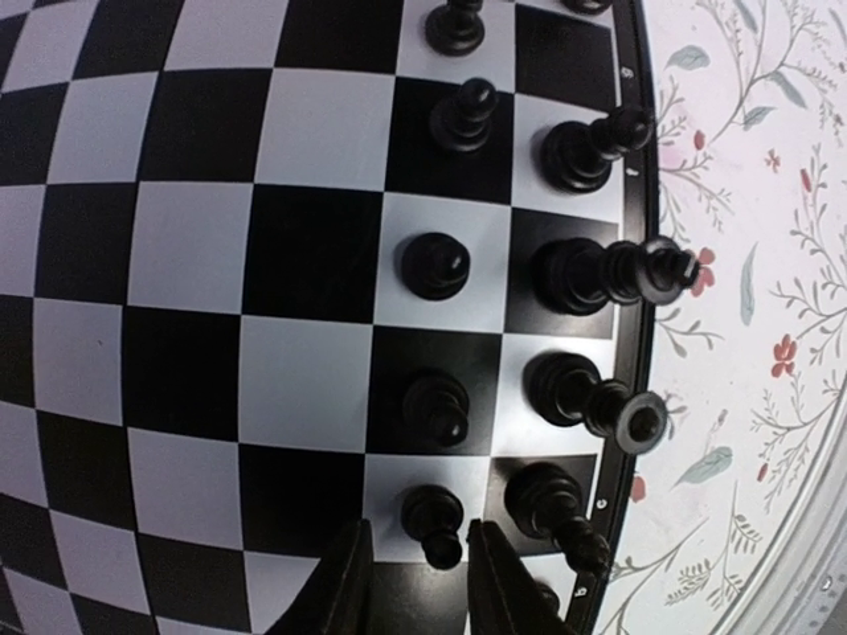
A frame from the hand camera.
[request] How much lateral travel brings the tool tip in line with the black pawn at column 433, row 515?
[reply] 0.003 m right
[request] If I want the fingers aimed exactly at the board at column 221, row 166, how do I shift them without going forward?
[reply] 0.049 m left / 0.076 m up
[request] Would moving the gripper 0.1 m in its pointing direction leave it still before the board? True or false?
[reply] false
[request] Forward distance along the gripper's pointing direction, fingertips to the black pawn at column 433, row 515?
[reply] 0.008 m
